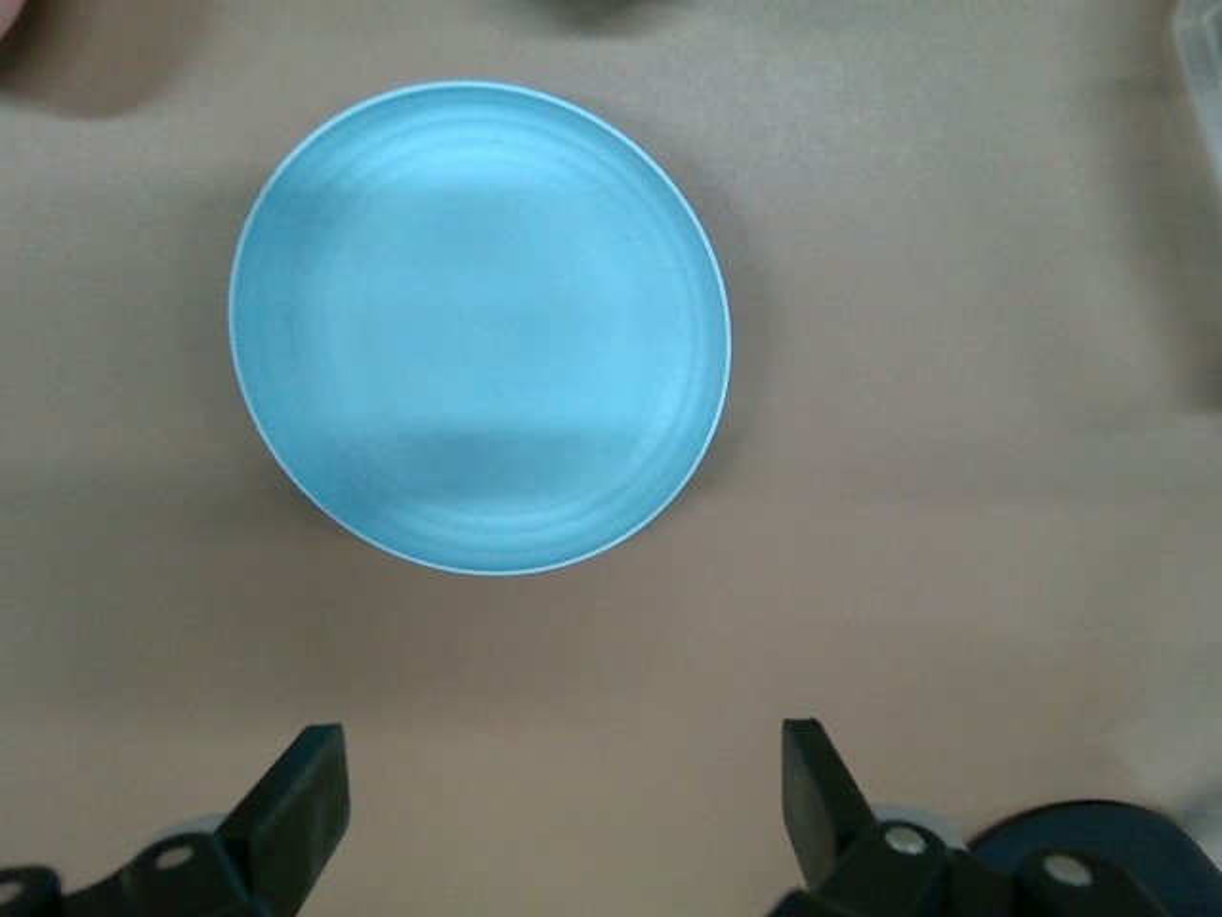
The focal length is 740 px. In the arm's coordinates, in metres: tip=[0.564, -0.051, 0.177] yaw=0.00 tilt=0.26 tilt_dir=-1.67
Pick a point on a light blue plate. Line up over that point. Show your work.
Light blue plate: at (482, 319)
Where the gripper would land: (596, 448)
Error right in the picture ≈ -0.047 m
Error up in the picture ≈ 0.057 m
Picture right, in the arm's axes = (cos(yaw), sin(yaw)) = (cos(0.00), sin(0.00)) = (1.000, 0.000)
Picture up, in the arm's axes = (-sin(yaw), cos(yaw)) = (0.000, 1.000)
Move = error right × picture right + error up × picture up = -0.047 × (1.000, 0.000) + 0.057 × (0.000, 1.000) = (-0.047, 0.057) m
Target = tip + move = (0.564, -0.051) + (-0.047, 0.057) = (0.517, 0.006) m
Distance to move = √((-0.047)² + 0.057²) = 0.074 m
Already lined up (within 0.02 m)? 0.074 ≥ 0.02, so no
